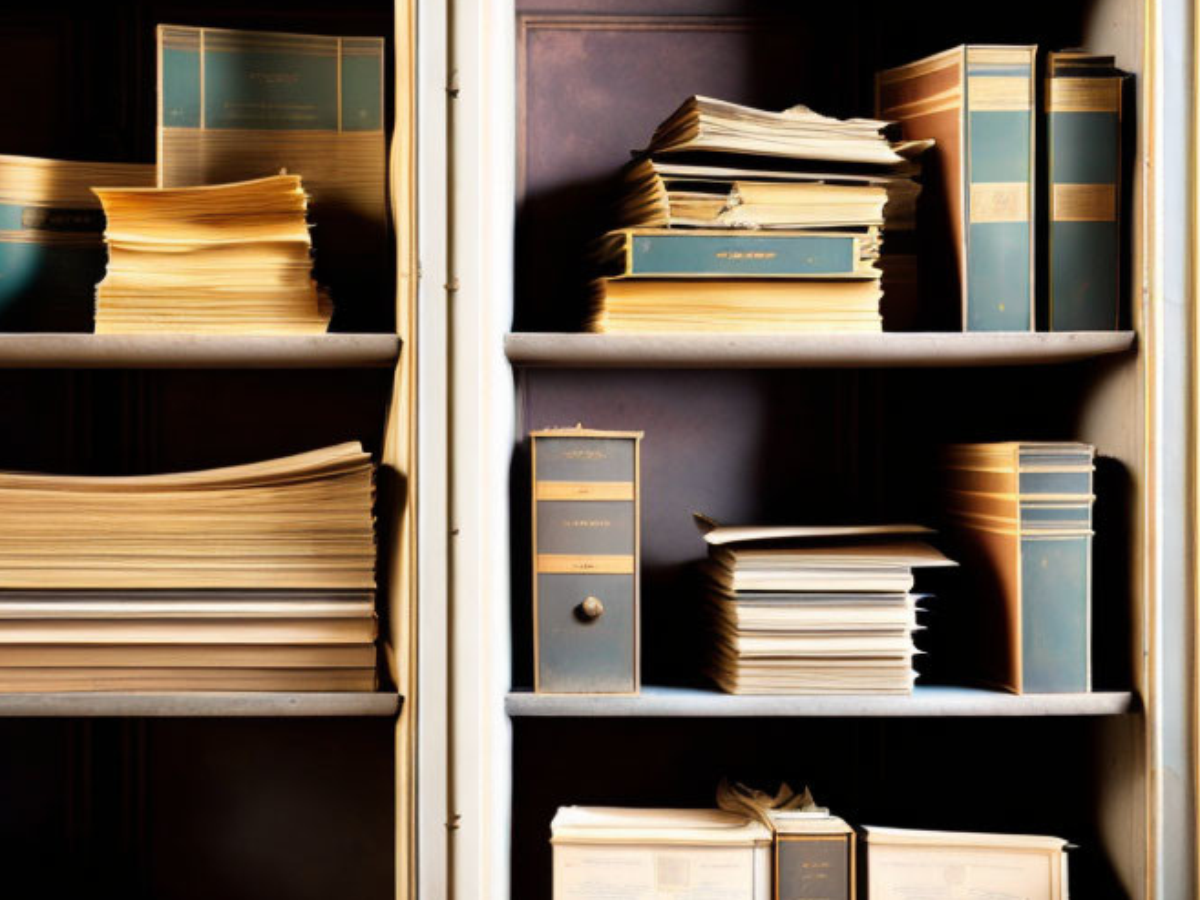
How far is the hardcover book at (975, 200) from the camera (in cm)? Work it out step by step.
Edge pixels: (961, 45), (959, 330)
Real size: about 35.2 cm
Apparent size = sqrt((961 - 959)^2 + (330 - 45)^2) = 285 px
Focal length: about 1170 px
Distance = focal length * real size / apparent size = 1170 * 35.2 / 285 = 144.5 cm
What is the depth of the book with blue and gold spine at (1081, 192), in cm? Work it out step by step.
Edge pixels: (1085, 52), (1085, 331)
Real size: about 34.3 cm
Apparent size = 331 - 52 = 279 px
Distance = focal length * real size / apparent size = 1170 * 34.3 / 279 = 143.8 cm
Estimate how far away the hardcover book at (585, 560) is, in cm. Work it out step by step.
Edge pixels: (585, 430), (585, 694)
Real size: about 32.5 cm
Apparent size = 694 - 430 = 264 px
Distance = focal length * real size / apparent size = 1170 * 32.5 / 264 = 144.0 cm
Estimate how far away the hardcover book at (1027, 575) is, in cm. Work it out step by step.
Edge pixels: (1019, 442), (1019, 694)
Real size: about 30.7 cm
Apparent size = 694 - 442 = 252 px
Distance = focal length * real size / apparent size = 1170 * 30.7 / 252 = 142.5 cm
